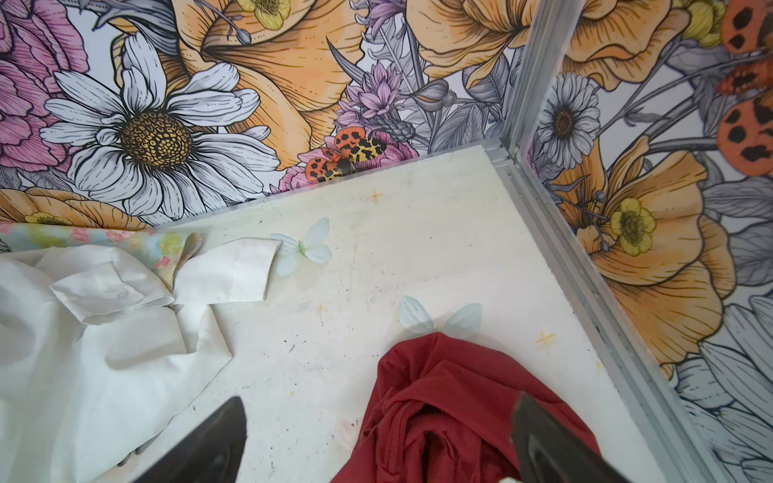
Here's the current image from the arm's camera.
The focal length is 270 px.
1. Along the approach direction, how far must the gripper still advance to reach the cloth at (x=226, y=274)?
11.5 in from the fingertips.
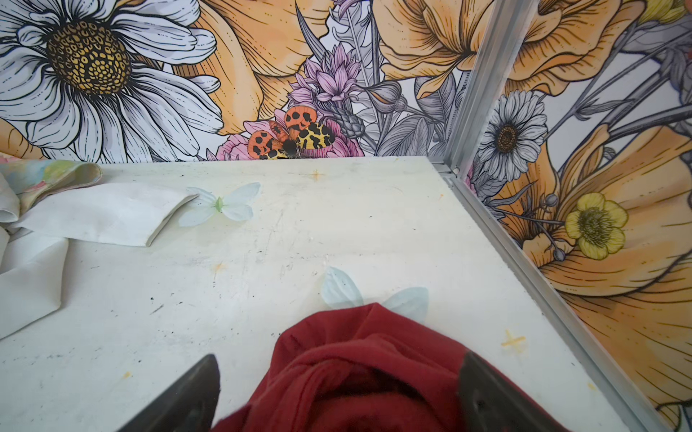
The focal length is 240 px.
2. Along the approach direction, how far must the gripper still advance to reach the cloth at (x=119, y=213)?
7.9 in from the fingertips.
